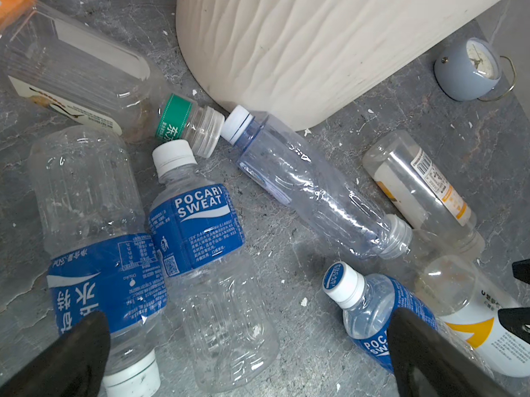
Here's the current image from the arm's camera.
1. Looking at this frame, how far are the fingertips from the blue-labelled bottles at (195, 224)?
approximately 10.4 centimetres
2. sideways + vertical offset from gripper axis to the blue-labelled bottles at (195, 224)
left 3.5 centimetres; down 3.0 centimetres
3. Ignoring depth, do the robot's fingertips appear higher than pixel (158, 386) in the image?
yes
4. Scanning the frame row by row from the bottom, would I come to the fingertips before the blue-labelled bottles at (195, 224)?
yes
